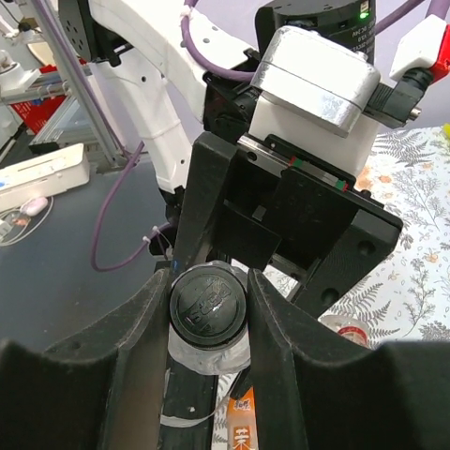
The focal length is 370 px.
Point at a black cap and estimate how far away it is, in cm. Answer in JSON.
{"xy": [208, 305], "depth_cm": 13.1}
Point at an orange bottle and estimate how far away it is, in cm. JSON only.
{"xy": [242, 410], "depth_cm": 38.9}
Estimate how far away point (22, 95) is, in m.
1.26
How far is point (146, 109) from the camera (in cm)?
46.4
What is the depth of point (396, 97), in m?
0.13
